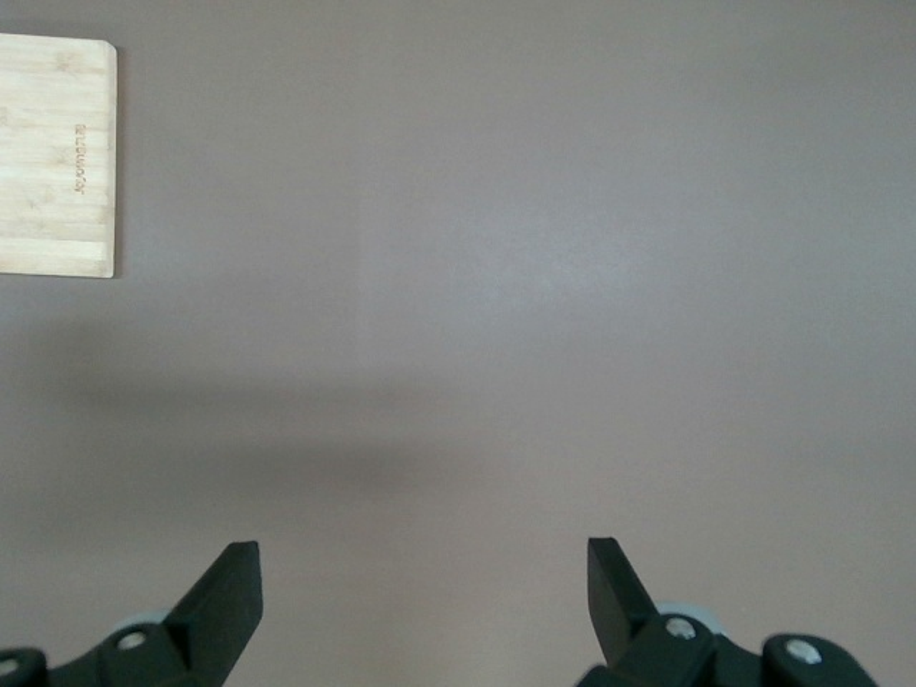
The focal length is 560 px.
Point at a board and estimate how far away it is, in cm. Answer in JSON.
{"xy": [59, 82], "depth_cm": 55.9}
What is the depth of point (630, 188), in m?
0.59
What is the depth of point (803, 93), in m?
0.58
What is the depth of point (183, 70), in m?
0.58
